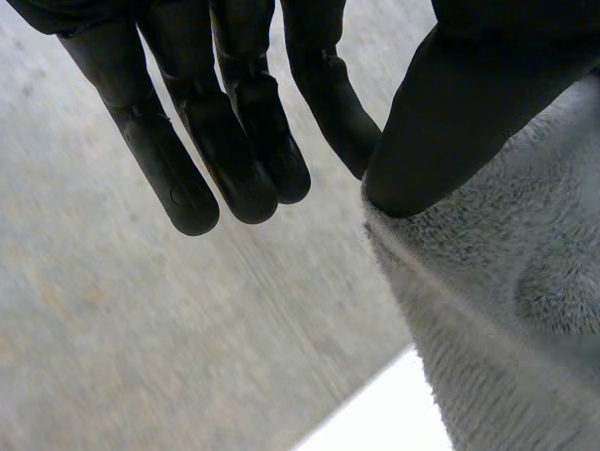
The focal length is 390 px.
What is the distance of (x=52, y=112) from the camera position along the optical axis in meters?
0.669

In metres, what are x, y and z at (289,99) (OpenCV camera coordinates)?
(-0.022, -0.263, 0.812)

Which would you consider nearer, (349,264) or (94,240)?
(94,240)

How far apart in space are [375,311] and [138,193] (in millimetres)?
498

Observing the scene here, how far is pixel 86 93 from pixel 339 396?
71.7 centimetres

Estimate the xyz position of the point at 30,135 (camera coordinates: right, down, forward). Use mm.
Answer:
(-457, -153, 650)

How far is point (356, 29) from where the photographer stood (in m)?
0.903

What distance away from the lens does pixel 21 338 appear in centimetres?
58.7

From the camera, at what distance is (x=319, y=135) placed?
0.814m

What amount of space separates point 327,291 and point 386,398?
0.700 ft

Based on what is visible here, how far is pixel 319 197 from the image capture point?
2.575 ft

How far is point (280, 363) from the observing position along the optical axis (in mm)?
695

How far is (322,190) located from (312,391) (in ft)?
1.251

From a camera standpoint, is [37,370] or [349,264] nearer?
[37,370]

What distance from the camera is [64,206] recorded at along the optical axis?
2.111 feet

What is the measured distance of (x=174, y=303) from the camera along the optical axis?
26.12 inches

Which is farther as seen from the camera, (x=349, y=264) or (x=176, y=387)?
(x=349, y=264)

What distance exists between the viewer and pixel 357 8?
3.009ft

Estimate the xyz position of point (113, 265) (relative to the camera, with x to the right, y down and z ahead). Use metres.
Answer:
(-0.313, 0.066, 0.647)

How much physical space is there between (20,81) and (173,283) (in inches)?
17.24

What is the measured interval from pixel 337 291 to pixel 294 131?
1.102ft
